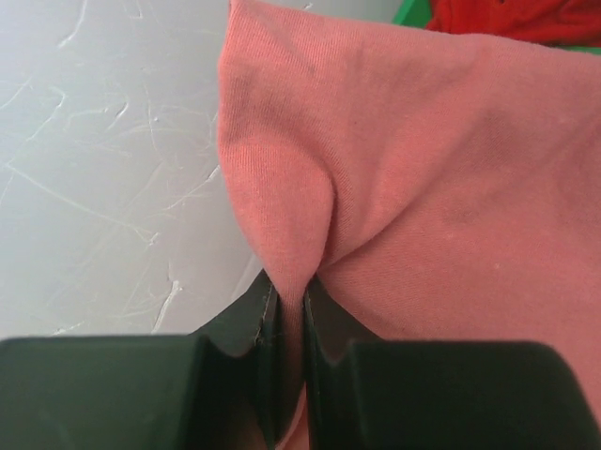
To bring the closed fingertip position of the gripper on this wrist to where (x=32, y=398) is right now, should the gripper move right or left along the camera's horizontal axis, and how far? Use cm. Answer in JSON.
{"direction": "left", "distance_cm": 2.1}

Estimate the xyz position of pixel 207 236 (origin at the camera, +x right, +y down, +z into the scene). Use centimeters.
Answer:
(-6.1, 0.6, 26.3)

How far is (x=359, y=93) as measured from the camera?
4.40 inches

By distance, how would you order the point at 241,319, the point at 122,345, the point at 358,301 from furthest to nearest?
the point at 358,301 → the point at 241,319 → the point at 122,345

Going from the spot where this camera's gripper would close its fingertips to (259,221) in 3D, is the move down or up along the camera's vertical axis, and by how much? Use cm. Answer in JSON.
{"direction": "up", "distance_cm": 2.0}

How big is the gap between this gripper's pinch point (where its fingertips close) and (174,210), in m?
0.12

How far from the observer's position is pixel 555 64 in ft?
0.41

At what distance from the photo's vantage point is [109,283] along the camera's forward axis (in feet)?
0.74

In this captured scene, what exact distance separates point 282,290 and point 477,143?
83mm

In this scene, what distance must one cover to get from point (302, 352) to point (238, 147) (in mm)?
65

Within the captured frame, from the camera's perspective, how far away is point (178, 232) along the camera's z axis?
0.25 meters

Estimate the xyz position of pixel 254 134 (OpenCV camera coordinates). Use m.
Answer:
(-0.011, -0.028, 0.110)

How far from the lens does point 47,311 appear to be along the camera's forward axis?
0.21 meters

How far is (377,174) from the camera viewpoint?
4.74 inches

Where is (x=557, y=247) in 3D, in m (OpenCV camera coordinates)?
(0.099, 0.007, 0.137)

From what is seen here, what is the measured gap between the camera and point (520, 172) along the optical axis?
131 millimetres

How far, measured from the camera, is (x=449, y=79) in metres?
0.12

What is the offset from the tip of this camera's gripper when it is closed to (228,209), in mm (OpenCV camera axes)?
(-46, -32, 120)

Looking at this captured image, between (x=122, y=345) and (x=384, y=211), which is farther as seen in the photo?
(x=384, y=211)

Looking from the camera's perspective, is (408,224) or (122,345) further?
(408,224)

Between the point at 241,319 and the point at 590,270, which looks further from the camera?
the point at 590,270

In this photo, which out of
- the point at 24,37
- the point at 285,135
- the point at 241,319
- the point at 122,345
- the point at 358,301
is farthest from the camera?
the point at 24,37

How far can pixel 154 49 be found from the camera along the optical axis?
0.21 m

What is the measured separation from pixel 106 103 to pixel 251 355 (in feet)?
0.64

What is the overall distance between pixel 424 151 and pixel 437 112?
1.3 centimetres

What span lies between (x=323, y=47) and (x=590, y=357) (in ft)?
0.51

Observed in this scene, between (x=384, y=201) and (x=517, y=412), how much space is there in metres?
0.10
